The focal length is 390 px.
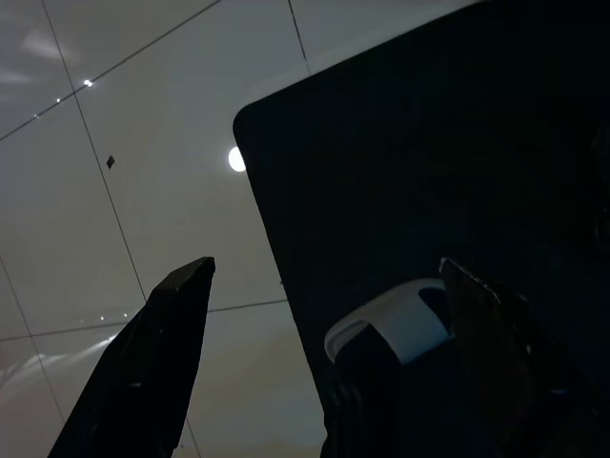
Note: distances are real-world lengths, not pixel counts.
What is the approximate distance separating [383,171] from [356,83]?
137mm

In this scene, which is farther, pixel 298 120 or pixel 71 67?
pixel 71 67

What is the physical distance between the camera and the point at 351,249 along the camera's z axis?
598mm

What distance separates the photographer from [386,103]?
21.67 inches

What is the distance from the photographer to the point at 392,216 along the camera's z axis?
56.7 cm

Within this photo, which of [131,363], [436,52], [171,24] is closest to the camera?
[131,363]

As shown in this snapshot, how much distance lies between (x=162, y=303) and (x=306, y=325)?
23.68 inches

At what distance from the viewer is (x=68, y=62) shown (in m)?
0.854

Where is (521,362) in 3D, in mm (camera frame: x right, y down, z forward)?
(39, 24, 69)

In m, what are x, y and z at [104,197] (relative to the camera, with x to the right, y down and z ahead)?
(-0.469, -0.070, 0.869)

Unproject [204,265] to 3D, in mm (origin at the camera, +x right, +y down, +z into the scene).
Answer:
(-28, 10, 102)

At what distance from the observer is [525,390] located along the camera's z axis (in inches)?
2.67

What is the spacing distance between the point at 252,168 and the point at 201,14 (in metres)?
0.304

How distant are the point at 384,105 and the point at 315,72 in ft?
0.397

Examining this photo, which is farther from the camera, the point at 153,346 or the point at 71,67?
the point at 71,67

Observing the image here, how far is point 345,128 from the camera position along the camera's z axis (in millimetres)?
575

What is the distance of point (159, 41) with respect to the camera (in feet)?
2.453

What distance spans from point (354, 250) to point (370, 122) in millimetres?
193

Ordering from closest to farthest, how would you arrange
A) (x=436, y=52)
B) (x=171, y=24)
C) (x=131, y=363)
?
(x=131, y=363)
(x=436, y=52)
(x=171, y=24)

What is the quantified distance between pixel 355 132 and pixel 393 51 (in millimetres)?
125

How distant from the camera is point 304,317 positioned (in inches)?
25.97

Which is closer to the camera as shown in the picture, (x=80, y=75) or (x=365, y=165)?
(x=365, y=165)

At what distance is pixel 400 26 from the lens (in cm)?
52.4
